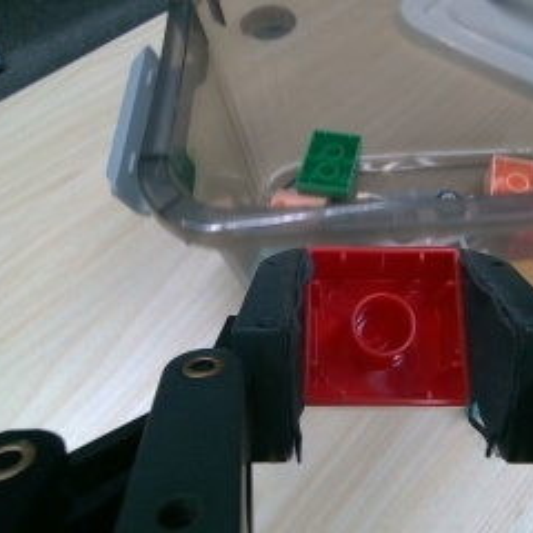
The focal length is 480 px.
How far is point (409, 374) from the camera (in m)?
0.103
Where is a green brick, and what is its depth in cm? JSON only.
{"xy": [332, 161], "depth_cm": 29.7}
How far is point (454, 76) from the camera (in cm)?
37.6
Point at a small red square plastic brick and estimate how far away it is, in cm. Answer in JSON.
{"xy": [387, 371], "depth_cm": 10.2}
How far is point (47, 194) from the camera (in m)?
0.329
